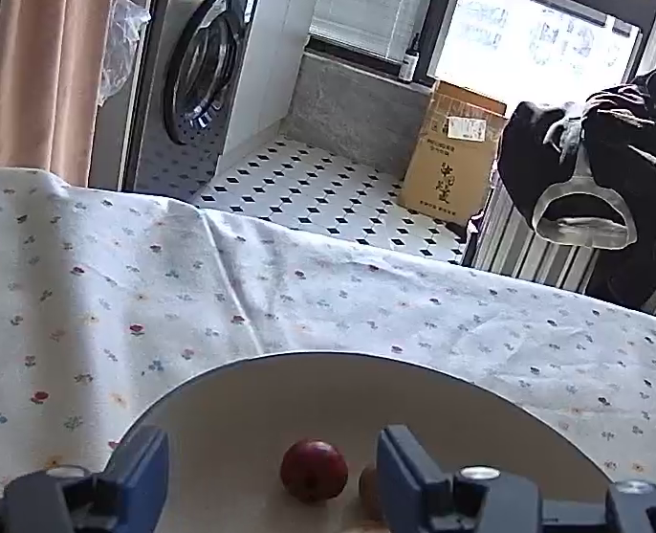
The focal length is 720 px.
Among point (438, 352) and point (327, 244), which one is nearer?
point (438, 352)

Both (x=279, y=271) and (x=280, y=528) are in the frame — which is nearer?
(x=280, y=528)

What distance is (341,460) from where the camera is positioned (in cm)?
27.0

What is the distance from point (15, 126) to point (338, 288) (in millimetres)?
914

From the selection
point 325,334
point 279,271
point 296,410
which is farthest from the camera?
point 279,271

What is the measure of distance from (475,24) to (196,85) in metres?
1.332

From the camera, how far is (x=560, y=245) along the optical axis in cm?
123.9

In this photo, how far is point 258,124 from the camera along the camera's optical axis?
2.522 meters

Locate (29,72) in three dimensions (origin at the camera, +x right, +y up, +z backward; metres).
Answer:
(-0.496, 0.328, -1.086)

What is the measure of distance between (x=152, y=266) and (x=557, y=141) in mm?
952

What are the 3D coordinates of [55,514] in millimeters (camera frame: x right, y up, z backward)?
(-35, -32, -84)

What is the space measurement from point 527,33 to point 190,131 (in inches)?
57.79

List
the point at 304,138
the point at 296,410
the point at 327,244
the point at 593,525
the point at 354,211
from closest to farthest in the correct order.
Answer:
the point at 593,525 < the point at 296,410 < the point at 327,244 < the point at 354,211 < the point at 304,138

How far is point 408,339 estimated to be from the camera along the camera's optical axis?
40.3cm

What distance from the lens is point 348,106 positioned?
9.074 feet

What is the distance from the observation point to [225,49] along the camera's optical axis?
6.290ft

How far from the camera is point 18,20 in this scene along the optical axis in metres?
1.035

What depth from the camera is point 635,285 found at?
3.790 ft

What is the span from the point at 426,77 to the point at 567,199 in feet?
5.507

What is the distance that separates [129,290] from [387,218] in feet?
6.823

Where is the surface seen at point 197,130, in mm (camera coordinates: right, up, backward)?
(-362, 380, -1942)

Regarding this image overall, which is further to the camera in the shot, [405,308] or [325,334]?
[405,308]

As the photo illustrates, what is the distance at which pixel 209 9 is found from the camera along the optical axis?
1709mm
